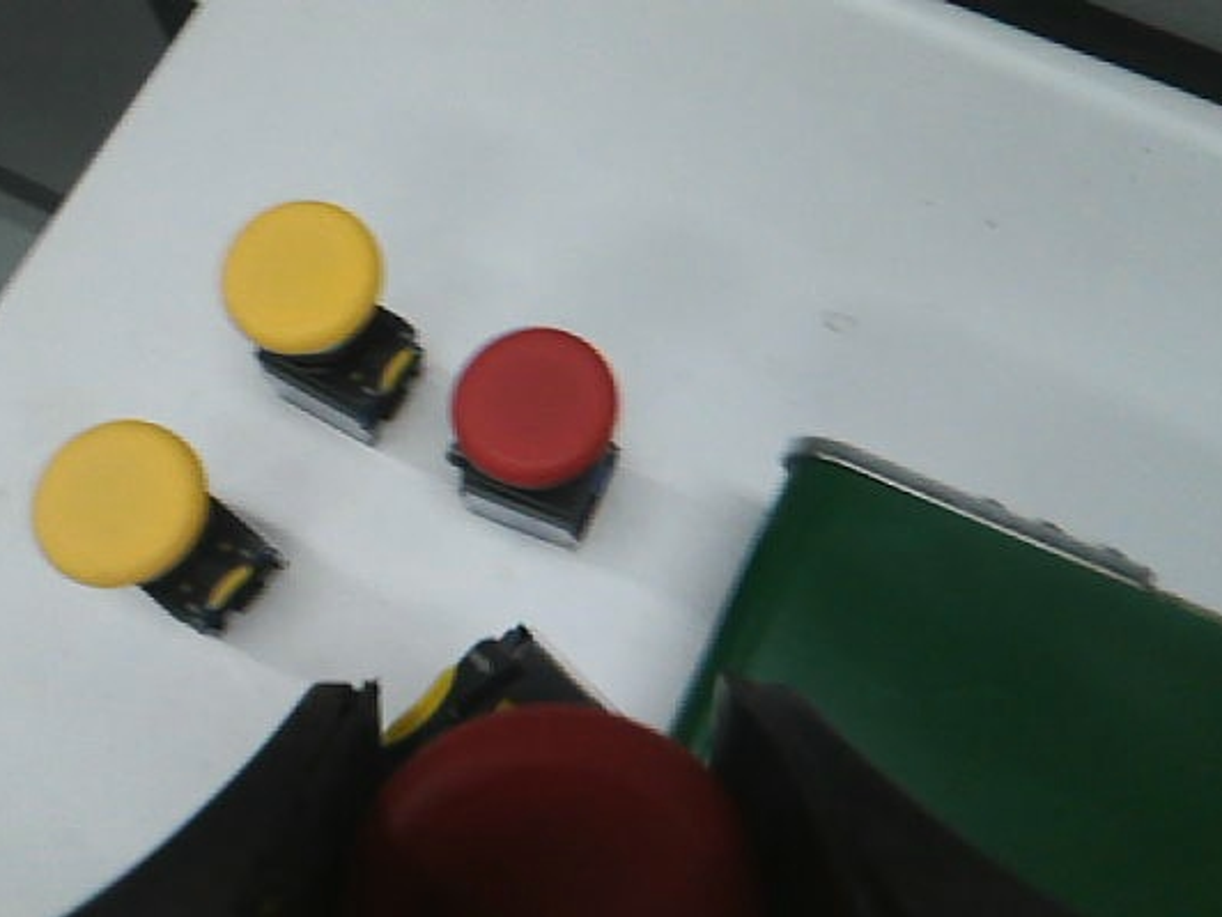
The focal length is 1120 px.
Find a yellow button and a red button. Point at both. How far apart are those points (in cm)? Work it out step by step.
Yellow button: at (122, 492), depth ≈ 24.9 cm
Red button: at (536, 391), depth ≈ 25.3 cm
Difference in the image plane ≈ 9.4 cm
Depth difference = 25.3 − 24.9 = 0.4 cm
Distance = √(difference in the image plane² + depth difference²) = √(9.4² + 0.4²) = 9.4 cm
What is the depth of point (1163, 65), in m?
0.36
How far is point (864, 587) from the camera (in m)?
0.25
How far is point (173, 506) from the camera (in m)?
0.25
